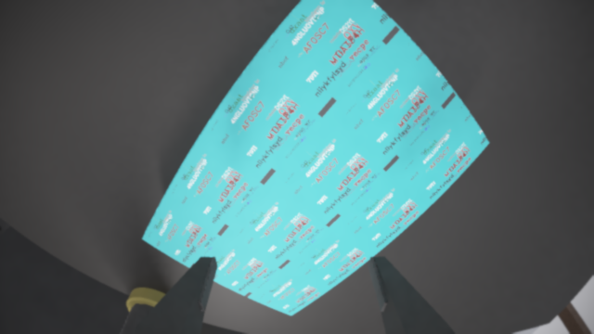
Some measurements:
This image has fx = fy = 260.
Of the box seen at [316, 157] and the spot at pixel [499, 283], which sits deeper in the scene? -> The spot at pixel [499, 283]
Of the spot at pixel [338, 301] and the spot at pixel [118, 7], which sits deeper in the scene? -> The spot at pixel [338, 301]
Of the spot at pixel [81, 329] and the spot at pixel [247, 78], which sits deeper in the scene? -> The spot at pixel [81, 329]
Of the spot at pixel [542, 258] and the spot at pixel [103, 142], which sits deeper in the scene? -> The spot at pixel [542, 258]
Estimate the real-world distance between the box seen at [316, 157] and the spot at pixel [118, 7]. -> ~7.5in
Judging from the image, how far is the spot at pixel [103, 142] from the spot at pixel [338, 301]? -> ~12.1in
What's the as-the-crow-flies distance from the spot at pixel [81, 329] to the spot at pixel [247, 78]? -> ~24.2in
